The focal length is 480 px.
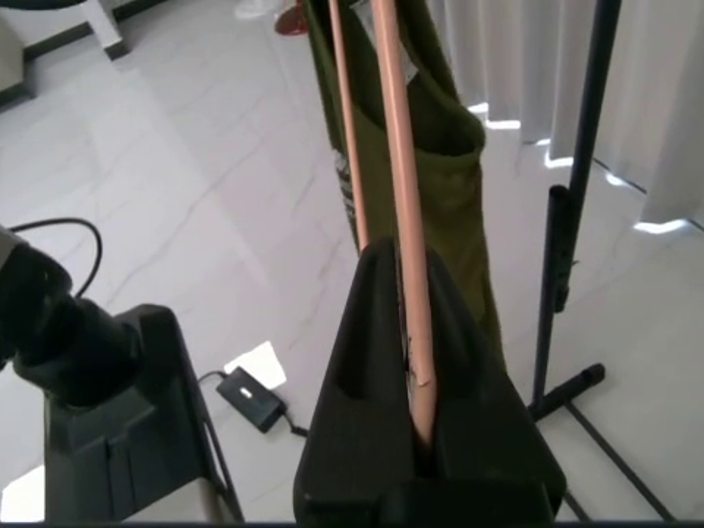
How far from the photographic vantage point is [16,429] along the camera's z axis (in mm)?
1462

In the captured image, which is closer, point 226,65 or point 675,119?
point 675,119

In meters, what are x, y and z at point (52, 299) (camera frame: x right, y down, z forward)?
(-0.245, 0.029, 0.386)

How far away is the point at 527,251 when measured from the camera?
4.714 ft

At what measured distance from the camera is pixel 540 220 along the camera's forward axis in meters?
1.496

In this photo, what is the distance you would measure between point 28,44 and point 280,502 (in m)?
3.457

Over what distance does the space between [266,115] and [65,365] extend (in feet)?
6.450

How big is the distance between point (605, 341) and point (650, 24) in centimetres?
78.2

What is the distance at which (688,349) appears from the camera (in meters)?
1.140

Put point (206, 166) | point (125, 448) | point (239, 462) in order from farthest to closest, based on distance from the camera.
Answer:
point (206, 166), point (239, 462), point (125, 448)

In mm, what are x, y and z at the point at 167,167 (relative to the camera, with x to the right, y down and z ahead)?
(-829, -435, 2133)

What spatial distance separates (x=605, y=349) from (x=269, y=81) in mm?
1962

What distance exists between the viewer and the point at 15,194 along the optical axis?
2.336m

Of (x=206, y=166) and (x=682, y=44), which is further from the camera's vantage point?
(x=206, y=166)

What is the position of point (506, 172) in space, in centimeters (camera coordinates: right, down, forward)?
(54.7, -32.5, 165.7)

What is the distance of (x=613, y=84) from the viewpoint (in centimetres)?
131.3

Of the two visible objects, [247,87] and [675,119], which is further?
[247,87]

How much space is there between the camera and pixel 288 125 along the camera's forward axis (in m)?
2.111

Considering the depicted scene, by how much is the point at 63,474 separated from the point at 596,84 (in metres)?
0.637

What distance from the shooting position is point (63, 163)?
2.393 meters

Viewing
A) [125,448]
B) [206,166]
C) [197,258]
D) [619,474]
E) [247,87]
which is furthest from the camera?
[247,87]

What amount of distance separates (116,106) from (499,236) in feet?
7.407

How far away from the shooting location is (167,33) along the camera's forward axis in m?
3.074
